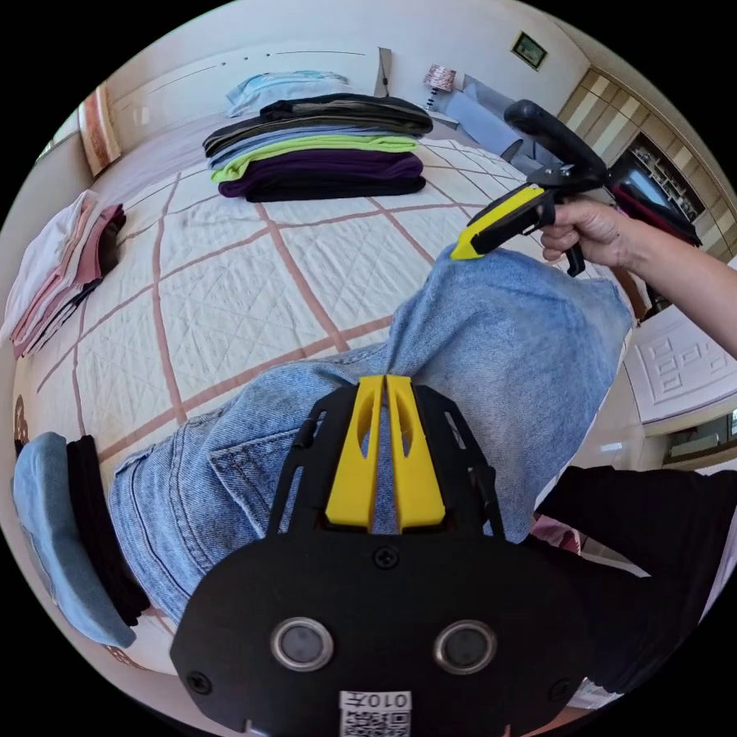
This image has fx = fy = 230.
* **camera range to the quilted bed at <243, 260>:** 25.9 cm
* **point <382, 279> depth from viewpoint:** 28.0 cm
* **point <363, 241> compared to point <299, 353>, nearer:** point <299, 353>
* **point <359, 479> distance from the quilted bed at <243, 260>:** 30.6 cm
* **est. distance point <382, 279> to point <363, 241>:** 7.6 cm
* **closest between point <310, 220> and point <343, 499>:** point <343, 499>
